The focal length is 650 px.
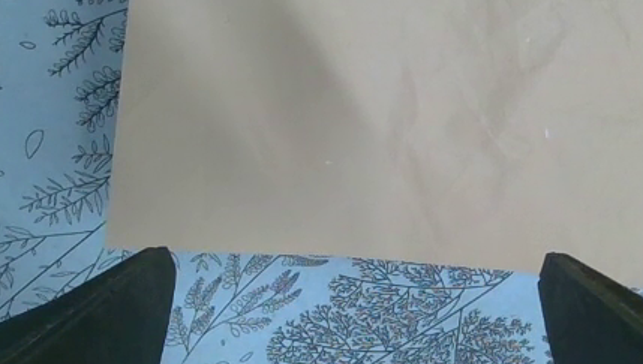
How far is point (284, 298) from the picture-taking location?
260mm

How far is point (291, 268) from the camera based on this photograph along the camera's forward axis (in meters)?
0.255

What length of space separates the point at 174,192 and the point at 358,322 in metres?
0.092

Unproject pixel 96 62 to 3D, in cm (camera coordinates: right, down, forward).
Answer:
(-7.5, -4.0, 22.1)

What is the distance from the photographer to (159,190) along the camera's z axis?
239 mm

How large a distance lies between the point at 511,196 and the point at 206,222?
0.389 feet

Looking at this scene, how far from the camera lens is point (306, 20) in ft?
0.722

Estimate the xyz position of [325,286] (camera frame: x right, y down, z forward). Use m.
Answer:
(0.002, 0.042, 0.260)

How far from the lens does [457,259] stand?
0.848 feet

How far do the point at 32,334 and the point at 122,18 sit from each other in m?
0.145

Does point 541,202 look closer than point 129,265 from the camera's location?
No

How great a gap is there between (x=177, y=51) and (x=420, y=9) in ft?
0.276

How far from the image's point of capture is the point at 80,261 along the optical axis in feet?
0.811

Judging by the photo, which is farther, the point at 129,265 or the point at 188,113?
the point at 188,113

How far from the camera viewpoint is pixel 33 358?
8.9 cm

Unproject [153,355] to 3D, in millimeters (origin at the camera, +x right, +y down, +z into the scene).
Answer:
(-35, 37, 140)

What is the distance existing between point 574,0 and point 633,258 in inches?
4.50

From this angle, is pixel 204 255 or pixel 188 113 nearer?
pixel 188 113

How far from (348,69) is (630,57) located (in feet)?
0.348

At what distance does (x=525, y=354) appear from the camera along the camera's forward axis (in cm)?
28.0

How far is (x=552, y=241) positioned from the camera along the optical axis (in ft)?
0.849

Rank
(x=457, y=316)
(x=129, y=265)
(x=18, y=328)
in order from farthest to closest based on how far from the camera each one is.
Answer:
(x=457, y=316)
(x=129, y=265)
(x=18, y=328)

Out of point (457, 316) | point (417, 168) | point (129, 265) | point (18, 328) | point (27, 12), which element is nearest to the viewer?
point (18, 328)
